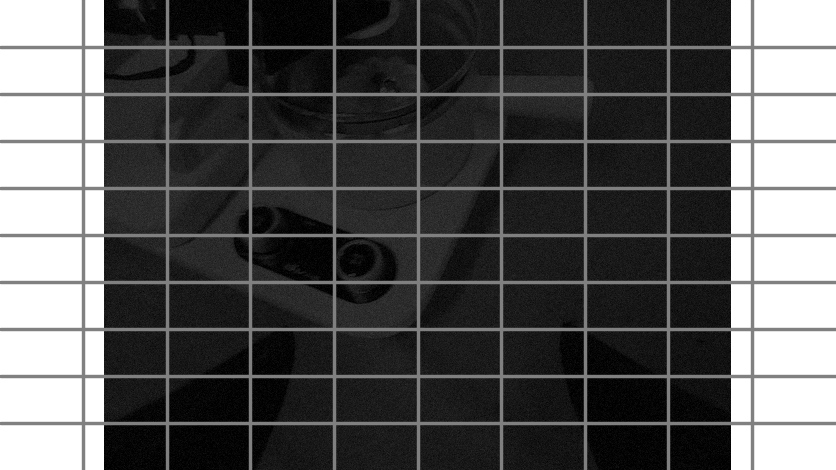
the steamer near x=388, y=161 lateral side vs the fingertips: Left
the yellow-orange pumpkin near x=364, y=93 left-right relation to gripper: Left
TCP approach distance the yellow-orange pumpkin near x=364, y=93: 25.5 cm
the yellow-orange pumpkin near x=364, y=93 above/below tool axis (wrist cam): 4.9 cm up
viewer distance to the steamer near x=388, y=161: 30.2 cm
